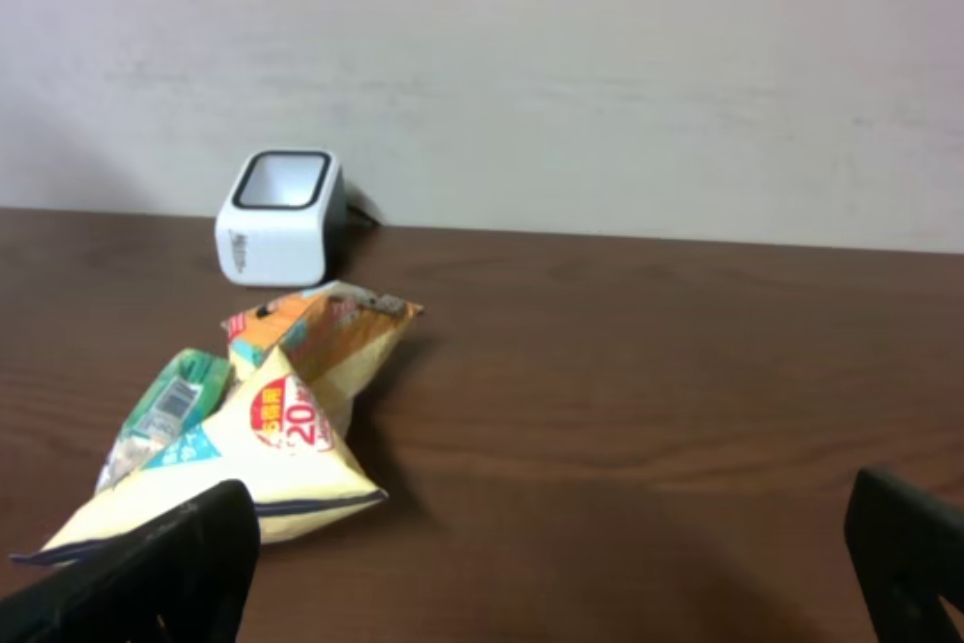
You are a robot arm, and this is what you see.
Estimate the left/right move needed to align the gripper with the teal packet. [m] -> Left by 0.186 m
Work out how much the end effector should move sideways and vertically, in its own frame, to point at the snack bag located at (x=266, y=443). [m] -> Left by 0.109 m, down by 0.069 m
